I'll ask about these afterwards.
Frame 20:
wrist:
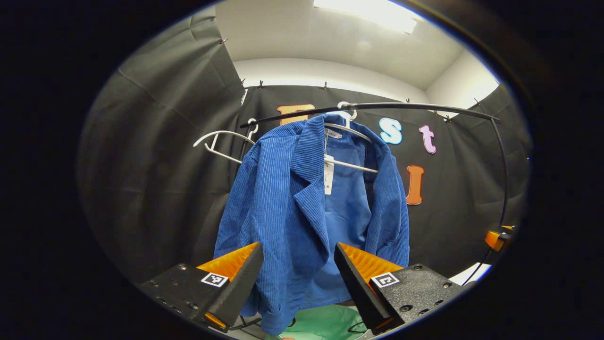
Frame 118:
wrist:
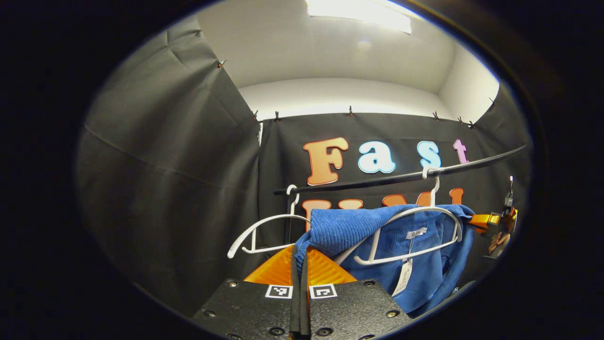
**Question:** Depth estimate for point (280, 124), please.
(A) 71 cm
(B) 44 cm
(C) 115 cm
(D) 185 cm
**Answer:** C

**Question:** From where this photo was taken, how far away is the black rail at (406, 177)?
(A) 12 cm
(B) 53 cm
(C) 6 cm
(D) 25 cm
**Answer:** D

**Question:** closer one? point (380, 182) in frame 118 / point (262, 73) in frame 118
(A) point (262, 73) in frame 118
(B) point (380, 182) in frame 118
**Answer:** B

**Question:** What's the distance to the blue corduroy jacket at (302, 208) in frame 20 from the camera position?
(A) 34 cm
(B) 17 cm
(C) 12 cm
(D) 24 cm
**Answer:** D

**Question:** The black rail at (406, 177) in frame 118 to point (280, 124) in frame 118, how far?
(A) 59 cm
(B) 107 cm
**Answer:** B

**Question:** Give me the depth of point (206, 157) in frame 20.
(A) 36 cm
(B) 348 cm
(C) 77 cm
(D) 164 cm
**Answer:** C

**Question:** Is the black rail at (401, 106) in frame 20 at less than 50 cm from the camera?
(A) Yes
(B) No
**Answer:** A

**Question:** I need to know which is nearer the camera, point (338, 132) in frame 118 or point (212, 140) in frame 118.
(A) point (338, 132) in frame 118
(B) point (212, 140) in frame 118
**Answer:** B

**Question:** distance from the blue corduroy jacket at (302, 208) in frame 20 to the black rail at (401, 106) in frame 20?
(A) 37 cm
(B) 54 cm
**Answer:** A

